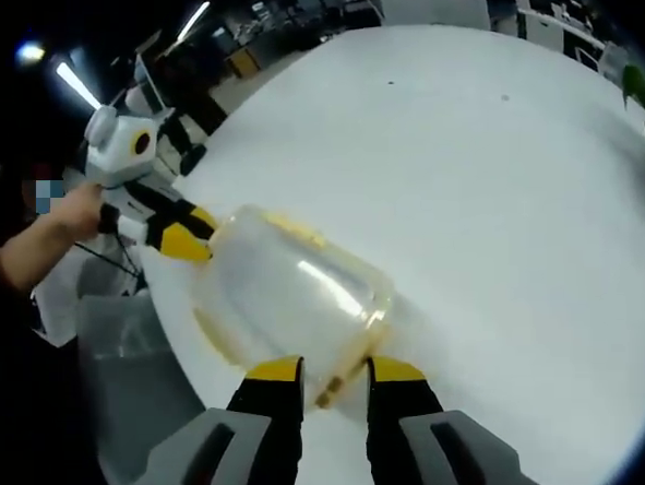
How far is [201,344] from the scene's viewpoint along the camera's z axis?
260 millimetres

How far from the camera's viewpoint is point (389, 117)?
0.307 meters

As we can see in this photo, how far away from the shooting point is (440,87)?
0.989 feet

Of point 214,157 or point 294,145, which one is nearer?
point 294,145

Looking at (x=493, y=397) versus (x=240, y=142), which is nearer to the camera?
(x=493, y=397)

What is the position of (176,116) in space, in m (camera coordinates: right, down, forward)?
(-0.463, -0.398, 0.543)

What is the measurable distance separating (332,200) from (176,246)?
0.588 ft

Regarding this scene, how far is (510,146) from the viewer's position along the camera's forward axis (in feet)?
0.665

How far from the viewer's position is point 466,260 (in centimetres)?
17.9

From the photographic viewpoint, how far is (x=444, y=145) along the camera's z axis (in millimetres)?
243

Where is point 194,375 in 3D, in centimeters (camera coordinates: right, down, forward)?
(-17.6, 17.8, 24.3)

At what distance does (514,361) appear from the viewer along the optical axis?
0.400 feet

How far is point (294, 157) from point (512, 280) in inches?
13.07

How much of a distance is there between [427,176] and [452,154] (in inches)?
1.96

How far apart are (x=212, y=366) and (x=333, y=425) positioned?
0.551 ft

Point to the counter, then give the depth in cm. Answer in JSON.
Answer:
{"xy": [504, 220], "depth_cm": 17.6}

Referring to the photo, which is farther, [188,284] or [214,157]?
[214,157]

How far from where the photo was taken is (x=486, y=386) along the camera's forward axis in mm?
125

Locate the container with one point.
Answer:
[291, 302]
